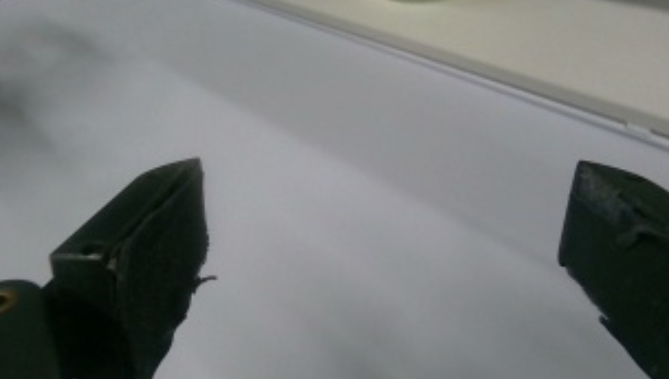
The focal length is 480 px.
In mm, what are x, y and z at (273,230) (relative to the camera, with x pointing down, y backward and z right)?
(18, -220, -28)

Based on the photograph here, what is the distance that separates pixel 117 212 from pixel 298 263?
13.9 centimetres

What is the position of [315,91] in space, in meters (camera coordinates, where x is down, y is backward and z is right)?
(-0.057, -0.277, -0.011)

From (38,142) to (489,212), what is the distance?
0.272 m

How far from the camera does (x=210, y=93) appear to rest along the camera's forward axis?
297 mm

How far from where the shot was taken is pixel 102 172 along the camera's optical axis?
26.9cm

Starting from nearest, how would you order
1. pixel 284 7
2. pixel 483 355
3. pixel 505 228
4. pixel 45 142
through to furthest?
pixel 483 355 → pixel 505 228 → pixel 45 142 → pixel 284 7

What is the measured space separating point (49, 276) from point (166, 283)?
0.189 meters

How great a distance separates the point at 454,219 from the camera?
0.205m

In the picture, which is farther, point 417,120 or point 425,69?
point 425,69

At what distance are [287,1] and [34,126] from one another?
0.188 m

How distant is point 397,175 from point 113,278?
0.573 feet

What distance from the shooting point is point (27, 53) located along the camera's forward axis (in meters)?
0.379

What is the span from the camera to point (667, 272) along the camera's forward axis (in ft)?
0.227

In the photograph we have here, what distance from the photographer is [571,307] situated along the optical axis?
17.2 centimetres

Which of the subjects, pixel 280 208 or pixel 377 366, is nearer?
pixel 377 366

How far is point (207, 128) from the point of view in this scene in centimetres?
27.5

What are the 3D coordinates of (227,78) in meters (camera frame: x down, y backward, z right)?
(-0.071, -0.303, -0.068)

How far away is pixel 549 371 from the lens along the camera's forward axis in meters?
0.160

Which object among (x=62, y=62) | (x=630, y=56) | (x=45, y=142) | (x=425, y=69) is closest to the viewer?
(x=630, y=56)

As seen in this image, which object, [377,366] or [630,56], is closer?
[377,366]

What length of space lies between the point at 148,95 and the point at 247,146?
96mm

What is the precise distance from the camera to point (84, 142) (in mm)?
290
